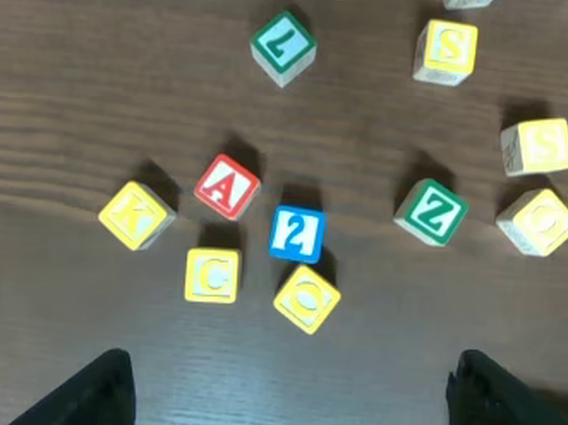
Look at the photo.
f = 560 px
Locate a cube and estimate the distance from the camera (m). Not visible? Then just say can't see it.
x=227, y=185, 0.329 m
distance from camera to point x=7, y=136? Tell me briefly.
Roughly 0.361 m from the viewpoint.
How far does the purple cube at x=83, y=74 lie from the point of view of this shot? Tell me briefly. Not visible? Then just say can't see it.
can't see it
What's the distance between point x=143, y=264 and point x=107, y=187? Tell me briefly.
They're about 0.055 m apart.
